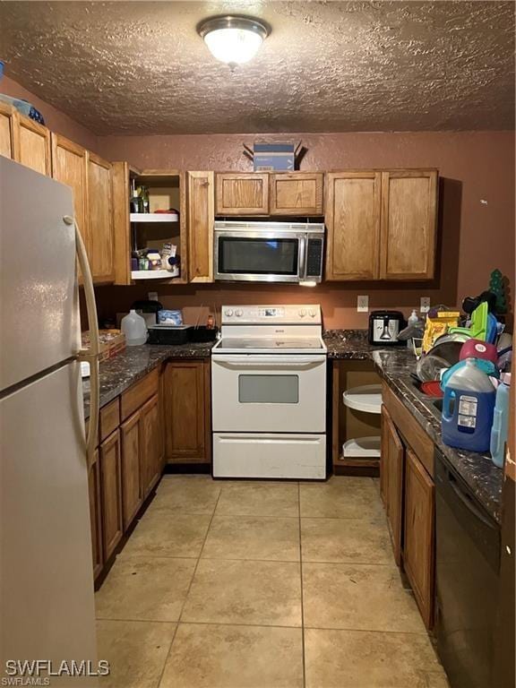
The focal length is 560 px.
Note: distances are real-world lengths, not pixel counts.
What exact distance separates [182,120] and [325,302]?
1601mm

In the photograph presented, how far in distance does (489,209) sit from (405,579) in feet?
8.85

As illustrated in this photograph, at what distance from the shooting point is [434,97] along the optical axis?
312cm

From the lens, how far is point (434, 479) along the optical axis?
1.88 m

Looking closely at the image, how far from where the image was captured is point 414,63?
258 cm

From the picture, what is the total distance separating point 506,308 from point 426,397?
2.04 meters

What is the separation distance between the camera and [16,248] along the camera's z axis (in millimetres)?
1160

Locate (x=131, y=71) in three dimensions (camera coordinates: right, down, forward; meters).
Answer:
(-0.61, -1.32, 2.68)

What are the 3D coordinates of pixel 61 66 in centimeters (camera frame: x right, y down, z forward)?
(-92, -130, 261)

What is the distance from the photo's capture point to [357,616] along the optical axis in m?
2.24

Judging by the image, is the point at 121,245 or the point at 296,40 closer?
the point at 296,40

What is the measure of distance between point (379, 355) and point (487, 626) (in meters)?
2.11

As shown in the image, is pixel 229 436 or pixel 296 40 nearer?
pixel 296 40

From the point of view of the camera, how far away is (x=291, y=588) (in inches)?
96.2

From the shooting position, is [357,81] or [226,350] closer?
[357,81]

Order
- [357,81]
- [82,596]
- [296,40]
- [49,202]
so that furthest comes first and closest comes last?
1. [357,81]
2. [296,40]
3. [82,596]
4. [49,202]

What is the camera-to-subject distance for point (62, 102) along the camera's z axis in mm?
3193

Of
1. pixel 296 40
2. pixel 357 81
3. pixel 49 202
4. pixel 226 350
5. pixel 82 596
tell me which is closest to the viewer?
pixel 49 202

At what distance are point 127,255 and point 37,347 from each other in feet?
8.09

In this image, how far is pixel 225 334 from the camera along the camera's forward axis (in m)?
4.04

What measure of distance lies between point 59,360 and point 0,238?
1.30 ft

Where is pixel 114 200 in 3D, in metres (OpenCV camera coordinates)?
(-0.94, -0.94, 3.62)

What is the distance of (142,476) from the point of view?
10.2 ft
